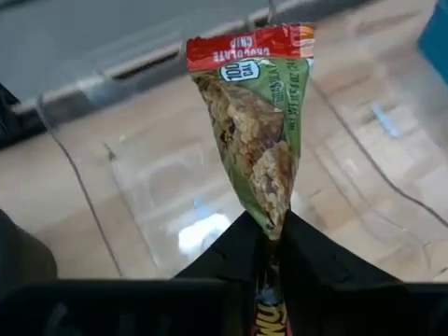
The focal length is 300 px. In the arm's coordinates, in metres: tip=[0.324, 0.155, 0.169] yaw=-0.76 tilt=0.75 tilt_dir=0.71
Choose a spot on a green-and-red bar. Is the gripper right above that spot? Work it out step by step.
Green-and-red bar: pixel (258, 131)
Where the gripper would land: (269, 223)
Error right in the image ≈ -0.008 m
Error up in the image ≈ 0.021 m
Image right, in the arm's axes = (cos(yaw), sin(yaw)) = (cos(-0.76), sin(-0.76)) = (0.725, -0.689)
Image up, in the arm's axes = (-sin(yaw), cos(yaw)) = (0.689, 0.725)
Move = error right * image right + error up * image up = -0.008 * (0.725, -0.689) + 0.021 * (0.689, 0.725) = (0.009, 0.021) m
New position = tip + move = (0.324, 0.155) + (0.009, 0.021) = (0.333, 0.176) m
Length of the move = sqrt(0.009^2 + 0.021^2) = 0.023 m
Lined up (within 0.02 m)? 0.023 >= 0.02, so no
